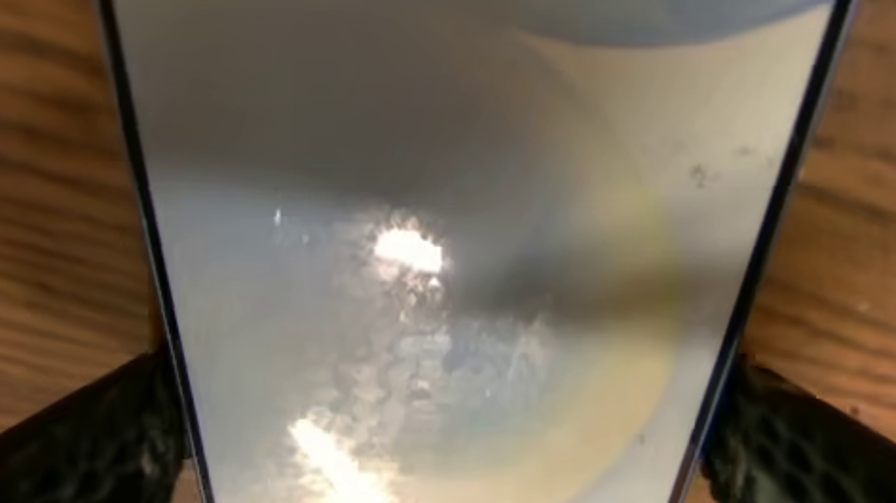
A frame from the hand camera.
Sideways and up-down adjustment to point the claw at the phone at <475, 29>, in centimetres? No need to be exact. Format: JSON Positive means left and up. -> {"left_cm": 0, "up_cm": 6}
